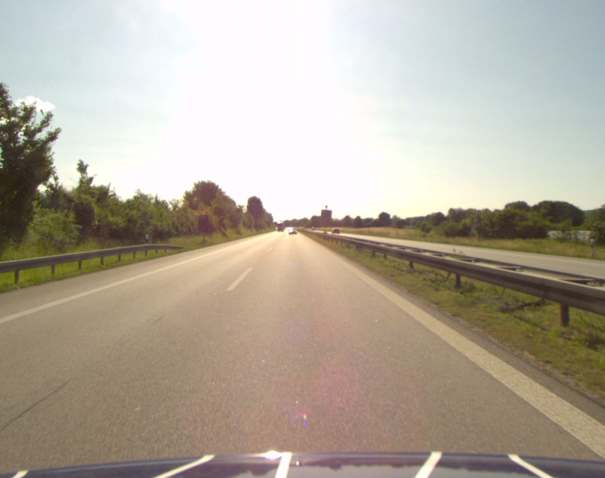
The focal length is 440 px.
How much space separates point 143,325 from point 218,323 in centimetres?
136

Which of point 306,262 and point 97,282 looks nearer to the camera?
point 97,282

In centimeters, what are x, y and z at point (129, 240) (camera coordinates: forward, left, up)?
(3348, 1339, -11)

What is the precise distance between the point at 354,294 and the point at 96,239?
2443 cm

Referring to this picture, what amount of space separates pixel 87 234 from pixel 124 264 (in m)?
10.5

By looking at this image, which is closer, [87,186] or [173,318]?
[173,318]

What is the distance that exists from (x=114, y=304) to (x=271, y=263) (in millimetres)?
10282

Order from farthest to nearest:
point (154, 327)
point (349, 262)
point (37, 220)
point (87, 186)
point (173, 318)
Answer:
point (87, 186) > point (37, 220) > point (349, 262) > point (173, 318) > point (154, 327)

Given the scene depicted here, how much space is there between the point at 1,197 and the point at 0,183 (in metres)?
0.91

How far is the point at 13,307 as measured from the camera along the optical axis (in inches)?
389

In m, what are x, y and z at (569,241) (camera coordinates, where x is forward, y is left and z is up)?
(41.85, -24.63, -0.18)

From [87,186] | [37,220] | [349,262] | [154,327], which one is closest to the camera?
[154,327]

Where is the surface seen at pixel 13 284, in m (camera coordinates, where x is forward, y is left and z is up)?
(13.42, 9.01, -1.42)

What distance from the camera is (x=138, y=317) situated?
28.0 ft

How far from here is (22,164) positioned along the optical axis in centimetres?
2081

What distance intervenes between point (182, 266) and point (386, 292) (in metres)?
11.7

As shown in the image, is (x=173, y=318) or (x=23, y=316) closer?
(x=173, y=318)

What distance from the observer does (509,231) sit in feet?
171

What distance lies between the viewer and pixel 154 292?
1160 centimetres

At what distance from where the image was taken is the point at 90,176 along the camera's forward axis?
3784 centimetres

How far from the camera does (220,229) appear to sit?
240 feet

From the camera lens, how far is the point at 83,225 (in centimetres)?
2800

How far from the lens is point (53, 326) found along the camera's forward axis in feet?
25.7
